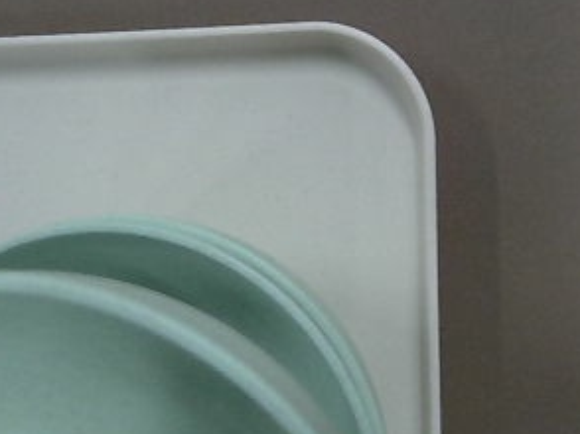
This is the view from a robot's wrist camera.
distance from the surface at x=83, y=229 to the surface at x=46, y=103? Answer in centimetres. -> A straight line from the surface at x=83, y=229 to the surface at x=46, y=103 would be 4.2 cm long.
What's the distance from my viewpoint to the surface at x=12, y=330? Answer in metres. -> The depth of the surface at x=12, y=330 is 0.211 m.
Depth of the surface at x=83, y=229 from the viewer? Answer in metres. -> Looking through the camera, the surface at x=83, y=229 is about 0.289 m away.
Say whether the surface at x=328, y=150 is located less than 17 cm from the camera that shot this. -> No.
